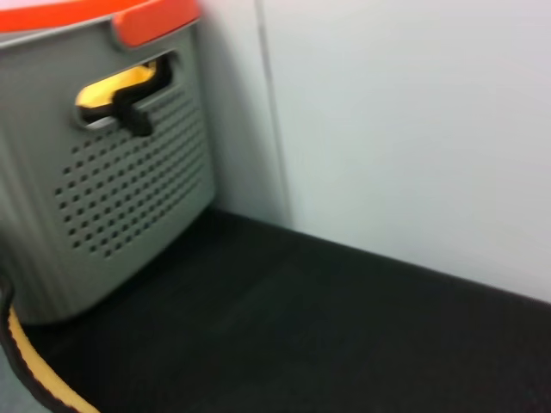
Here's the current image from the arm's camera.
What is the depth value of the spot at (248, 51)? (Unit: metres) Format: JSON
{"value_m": 0.482}
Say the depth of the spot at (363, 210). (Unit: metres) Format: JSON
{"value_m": 0.487}
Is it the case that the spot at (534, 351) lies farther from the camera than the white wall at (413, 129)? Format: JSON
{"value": false}
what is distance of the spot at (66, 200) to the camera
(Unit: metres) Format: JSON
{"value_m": 0.395}
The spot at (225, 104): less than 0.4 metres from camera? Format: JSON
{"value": false}
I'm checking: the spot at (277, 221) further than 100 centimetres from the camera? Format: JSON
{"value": false}
